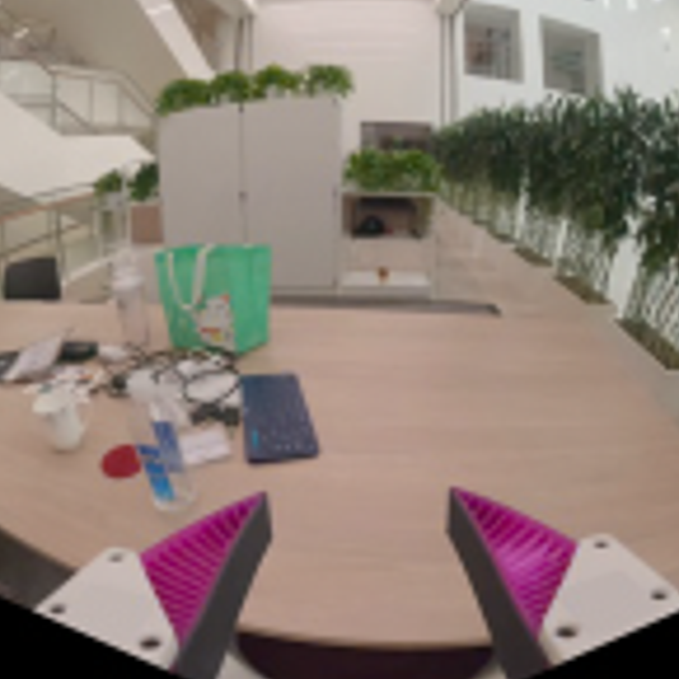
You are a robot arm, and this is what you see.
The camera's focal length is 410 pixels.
Measured point to point, the long wooden tabletop seen at (442, 405) and point (133, 217) are 3.75 metres apart.
A straight line from point (526, 81) to point (91, 58) would be 6.28 metres long.
From the lens, the long wooden tabletop seen at (442, 405) is about 0.80 metres away.
From where the picture was taken, point (292, 526) is about 0.53 metres away.
The camera sees point (91, 58) at a depth of 3.83 metres.
Along the camera's viewing axis, point (133, 217) is 3.51 metres out.
Between point (526, 81) and point (138, 479), the one lying at greater depth is point (526, 81).
The 3D distance between point (292, 526) and point (255, 81) comes to 3.49 metres.
